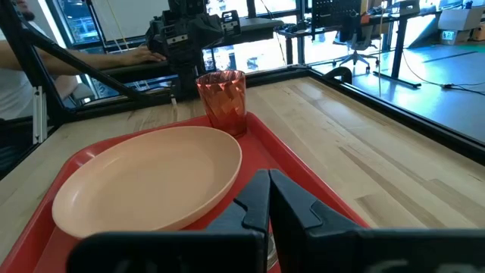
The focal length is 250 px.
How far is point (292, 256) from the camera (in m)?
0.069
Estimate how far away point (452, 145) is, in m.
0.364
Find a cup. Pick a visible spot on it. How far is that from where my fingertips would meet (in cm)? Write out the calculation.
Where the fingertips would meet: at (269, 179), depth ~ 10.9 cm
Cup: at (221, 86), depth ~ 41.2 cm
Ahead = object depth - fingertip depth = 41.2 - 10.9 = 30.3 cm
Right of the fingertips ~ -5.1 cm
Down from the fingertips ~ -10.5 cm
Straight-line distance = sqrt(ahead**2 + right**2 + down**2) = sqrt(30.3**2 + (-5.1)**2 + (-10.5)**2) = 32.5 cm
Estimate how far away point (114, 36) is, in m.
3.101
